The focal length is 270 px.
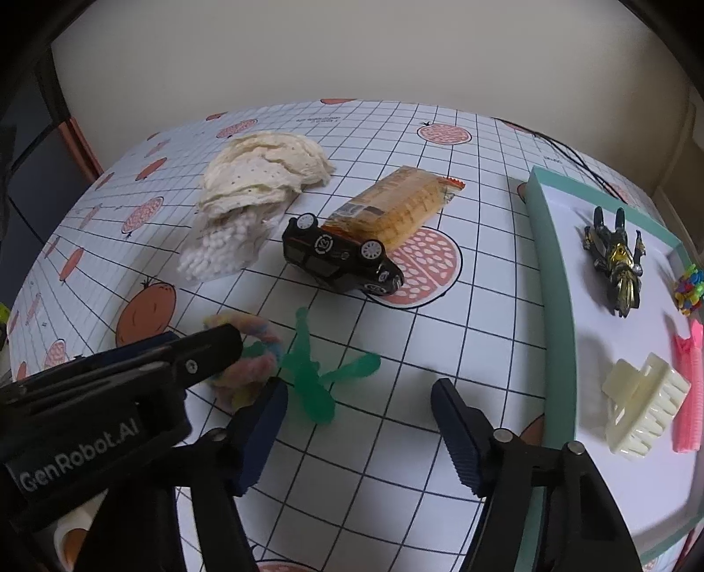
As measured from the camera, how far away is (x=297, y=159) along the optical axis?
0.158m

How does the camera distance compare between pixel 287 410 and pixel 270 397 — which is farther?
pixel 287 410

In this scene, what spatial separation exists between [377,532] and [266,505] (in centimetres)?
5.3

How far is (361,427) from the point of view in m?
0.117

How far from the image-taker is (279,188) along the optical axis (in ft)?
0.471

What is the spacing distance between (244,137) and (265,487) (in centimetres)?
22.5

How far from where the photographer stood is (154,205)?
0.245m

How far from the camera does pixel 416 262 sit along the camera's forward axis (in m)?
0.162

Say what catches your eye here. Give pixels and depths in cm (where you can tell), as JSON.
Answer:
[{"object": "black cable", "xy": [572, 159]}, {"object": "colourful bead toy", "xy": [691, 293]}, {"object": "snack packet", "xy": [396, 207], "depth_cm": 14.8}, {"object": "black toy car", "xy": [341, 255], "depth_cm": 13.1}, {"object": "pastel fuzzy ring", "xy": [253, 370]}, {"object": "teal-rimmed white tray", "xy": [550, 282], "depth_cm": 13.2}]

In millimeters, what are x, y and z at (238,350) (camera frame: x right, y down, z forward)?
(-51, 18, 109)

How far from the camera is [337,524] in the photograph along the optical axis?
0.309 feet

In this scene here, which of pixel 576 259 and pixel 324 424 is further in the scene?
pixel 576 259

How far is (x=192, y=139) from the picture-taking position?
1.163 ft

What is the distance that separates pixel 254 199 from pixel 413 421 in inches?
5.62

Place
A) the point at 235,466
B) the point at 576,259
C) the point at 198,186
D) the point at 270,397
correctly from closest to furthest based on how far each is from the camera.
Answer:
the point at 235,466
the point at 270,397
the point at 576,259
the point at 198,186

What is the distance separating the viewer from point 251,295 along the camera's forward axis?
160 millimetres

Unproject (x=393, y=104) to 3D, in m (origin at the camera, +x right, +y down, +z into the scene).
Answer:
(0.054, -0.307, 0.316)

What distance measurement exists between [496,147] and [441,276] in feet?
0.711
